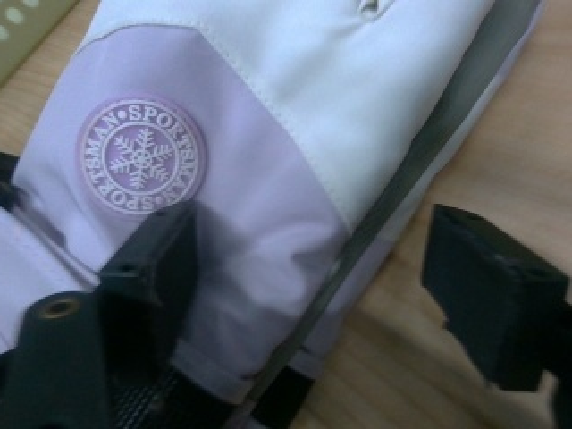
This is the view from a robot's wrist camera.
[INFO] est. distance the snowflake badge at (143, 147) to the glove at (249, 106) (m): 0.028
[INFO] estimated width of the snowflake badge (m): 0.030
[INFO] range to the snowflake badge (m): 0.096
